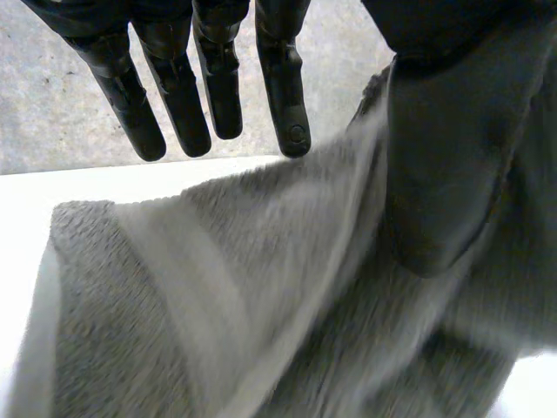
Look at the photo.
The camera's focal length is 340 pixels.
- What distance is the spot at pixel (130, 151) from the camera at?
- 69.1 centimetres
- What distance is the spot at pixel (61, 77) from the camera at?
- 57.5 centimetres
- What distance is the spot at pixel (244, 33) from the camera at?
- 81.5 centimetres
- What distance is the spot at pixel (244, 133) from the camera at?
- 89.7 centimetres
